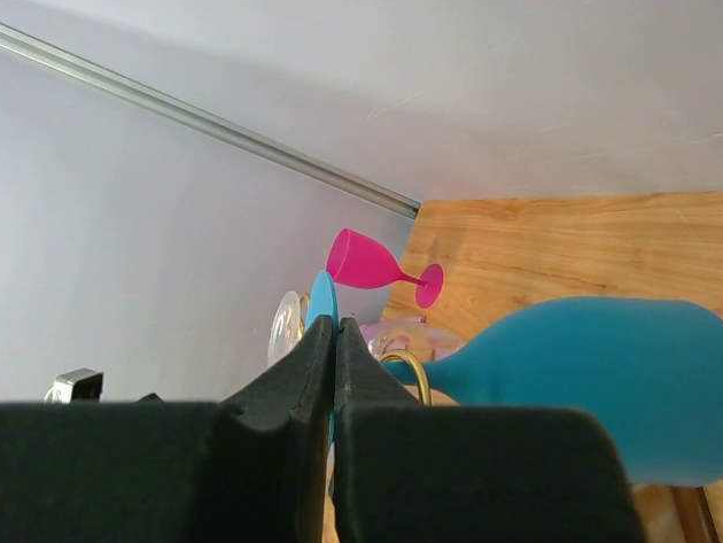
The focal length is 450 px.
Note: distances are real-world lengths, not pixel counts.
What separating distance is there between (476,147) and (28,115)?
26.59 inches

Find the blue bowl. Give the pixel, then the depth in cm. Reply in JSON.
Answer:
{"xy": [588, 384], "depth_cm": 15.9}

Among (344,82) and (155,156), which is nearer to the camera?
(344,82)

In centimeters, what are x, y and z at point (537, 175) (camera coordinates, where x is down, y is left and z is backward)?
(-10.4, -18.9, -48.0)

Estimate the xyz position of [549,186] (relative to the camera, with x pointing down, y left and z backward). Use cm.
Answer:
(-9.6, -21.2, -50.4)

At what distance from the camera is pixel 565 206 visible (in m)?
0.510

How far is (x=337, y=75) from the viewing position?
40.2 cm

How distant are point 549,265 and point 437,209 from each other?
12.08 inches

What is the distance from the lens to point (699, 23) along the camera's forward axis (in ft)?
0.667

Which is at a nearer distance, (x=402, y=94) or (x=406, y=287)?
(x=402, y=94)

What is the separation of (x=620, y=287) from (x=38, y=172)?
812mm

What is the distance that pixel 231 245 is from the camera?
2.611ft

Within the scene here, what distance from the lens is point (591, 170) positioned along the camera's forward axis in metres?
0.415

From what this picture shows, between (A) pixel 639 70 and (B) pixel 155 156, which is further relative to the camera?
(B) pixel 155 156

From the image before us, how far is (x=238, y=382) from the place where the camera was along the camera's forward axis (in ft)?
2.729

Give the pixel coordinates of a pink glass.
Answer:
[376,264]

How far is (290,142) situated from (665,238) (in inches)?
22.01

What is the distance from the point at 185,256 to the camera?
77.3 cm

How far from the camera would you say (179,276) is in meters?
0.773
